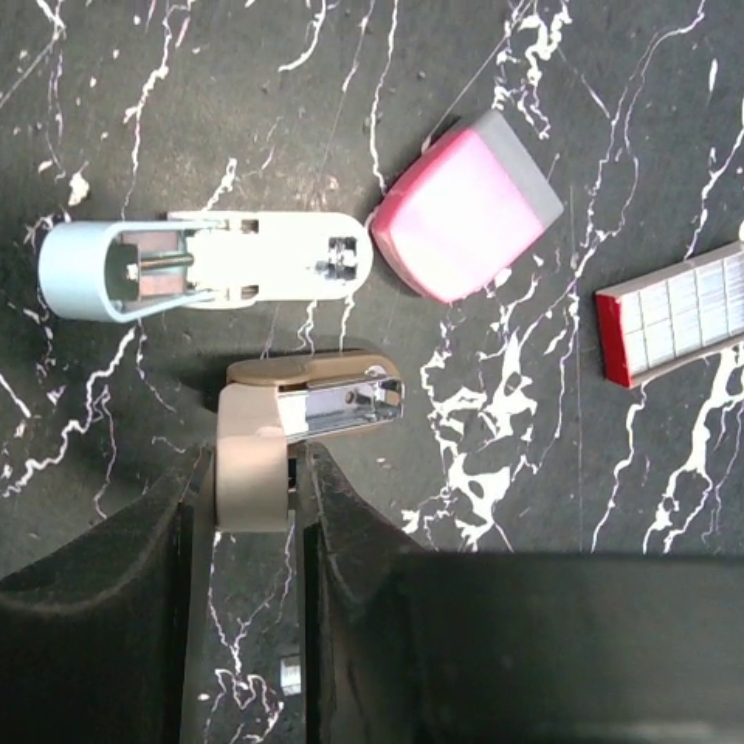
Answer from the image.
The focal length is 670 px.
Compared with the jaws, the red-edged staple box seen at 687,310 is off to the right.
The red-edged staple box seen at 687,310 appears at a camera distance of 0.256 m.
